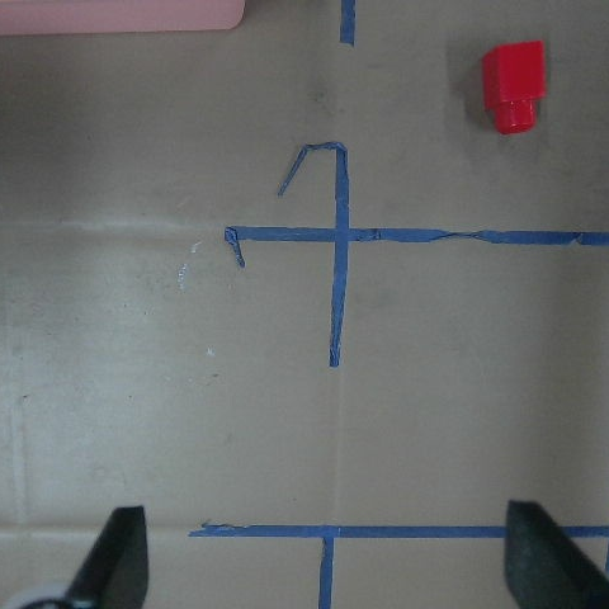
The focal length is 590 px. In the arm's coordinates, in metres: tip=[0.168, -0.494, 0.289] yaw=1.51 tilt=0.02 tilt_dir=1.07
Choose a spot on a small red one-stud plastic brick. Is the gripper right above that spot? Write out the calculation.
Small red one-stud plastic brick: pixel (514, 85)
Spot straight below the gripper: (289, 341)
Error right in the image ≈ 0.152 m
Error up in the image ≈ 0.180 m
Image right, in the arm's axes = (cos(yaw), sin(yaw)) = (cos(1.51), sin(1.51)) = (0.061, 0.998)
Image up, in the arm's axes = (-sin(yaw), cos(yaw)) = (-0.998, 0.061)
Move = error right · image right + error up · image up = 0.152 · (0.061, 0.998) + 0.180 · (-0.998, 0.061) = (-0.170, 0.163) m
Target = tip + move = (0.168, -0.494) + (-0.170, 0.163) = (-0.002, -0.331) m
Distance to move = √((-0.170)² + 0.163²) = 0.236 m
Lined up (within 0.02 m)? 0.236 ≥ 0.02, so no
